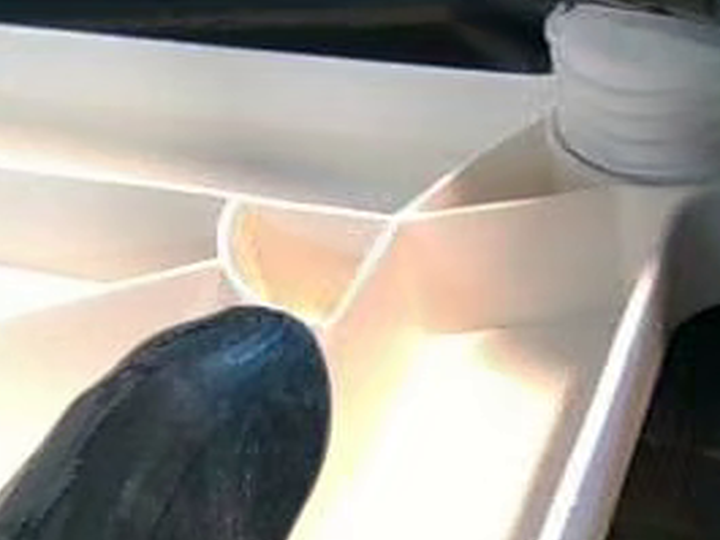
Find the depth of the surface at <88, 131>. 29.8 centimeters
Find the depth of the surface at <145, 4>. 35.8 centimeters
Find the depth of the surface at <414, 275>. 22.4 centimeters
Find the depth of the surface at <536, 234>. 22.0 centimeters
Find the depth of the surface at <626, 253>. 22.0 centimeters
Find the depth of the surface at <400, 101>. 25.6 centimeters
